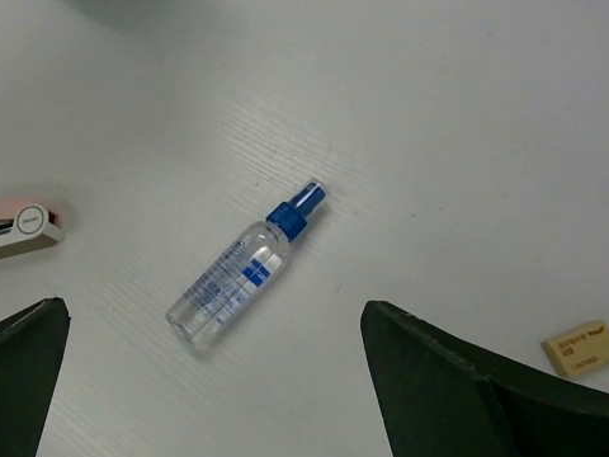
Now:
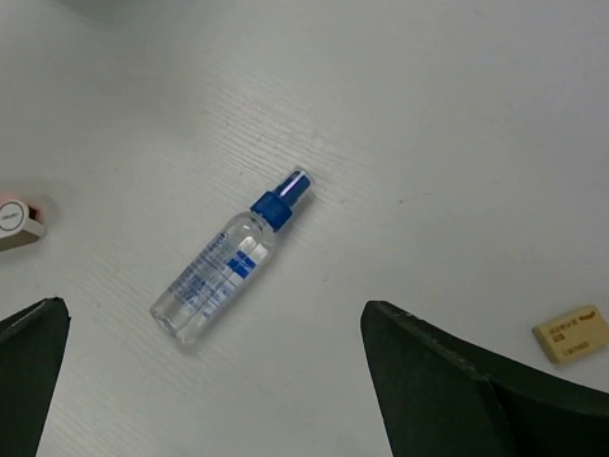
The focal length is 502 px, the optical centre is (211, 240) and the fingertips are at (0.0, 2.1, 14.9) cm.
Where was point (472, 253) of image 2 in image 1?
[483, 267]
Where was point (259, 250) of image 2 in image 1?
[273, 260]
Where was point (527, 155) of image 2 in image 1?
[536, 172]
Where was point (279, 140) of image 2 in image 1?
[295, 152]
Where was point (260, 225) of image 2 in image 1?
[276, 234]
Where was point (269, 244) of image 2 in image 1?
[283, 253]
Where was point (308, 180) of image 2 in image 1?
[323, 192]
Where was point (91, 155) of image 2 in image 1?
[111, 163]
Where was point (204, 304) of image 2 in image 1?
[219, 311]
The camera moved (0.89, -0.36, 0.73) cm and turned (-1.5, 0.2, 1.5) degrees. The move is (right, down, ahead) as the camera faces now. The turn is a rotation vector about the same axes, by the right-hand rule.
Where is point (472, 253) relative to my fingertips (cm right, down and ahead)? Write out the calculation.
In image 1: (483, 267)
Lens distortion: small
Corrected for the turn = (483, 267) rotated by (1.5, -0.2, -1.5) degrees = (481, 247)
Disparity in x = 481 - 472 = 9 px, too small to triangulate
Estimated depth ≈ 30.0 cm
Right of the camera ≈ 15.8 cm
Down from the camera ≈ 0.8 cm
From the fingertips = (right, down, depth) - fingertips = (15.8, 0.8, 30.0) - (0.0, 2.1, 14.9) = (15.8, -1.3, 15.1) cm
Between the fingers? no
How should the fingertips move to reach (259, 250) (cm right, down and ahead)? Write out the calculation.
In image 1: (273, 260)
Lens distortion: small
Corrected for the turn = (273, 260) rotated by (1.5, -0.2, -1.5) degrees = (272, 245)
Disparity in x = 272 - 259 = 13 px
Pixels from centre = 272 - 211 = 61 px
Depth = (focal length * move right - pixels from centre * move ahead) / disparity = (502 * 0.89 - 61 * 0.73) / 13 = (446.78 - 44.53) / 13 = 402.25 / 13 = 30.9 cm
Right of the camera = (x - centre x) * depth / focal length = (259 - 211) * 30.9 / 502 = 3.0 cm
Down from the camera = (y - centre y) * depth / focal length = (250 - 240) * 30.9 / 502 = 0.6 cm
From the fingertips = (right, down, depth) - fingertips = (3.0, 0.6, 30.9) - (0.0, 2.1, 14.9) = (3.0, -1.5, 16.0) cm
Between the fingers? no
